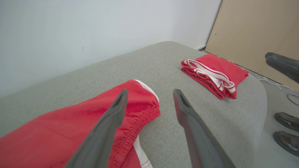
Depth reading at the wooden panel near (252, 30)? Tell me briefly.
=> It's roughly 988mm from the lens.
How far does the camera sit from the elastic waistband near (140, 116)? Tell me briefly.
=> Close to 176mm.
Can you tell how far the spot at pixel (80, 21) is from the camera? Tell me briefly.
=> Approximately 410mm.
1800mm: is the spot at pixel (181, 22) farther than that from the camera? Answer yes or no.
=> No
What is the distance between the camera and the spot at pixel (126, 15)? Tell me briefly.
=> Looks like 523mm.
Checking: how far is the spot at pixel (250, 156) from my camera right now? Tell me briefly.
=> Estimated at 193mm.
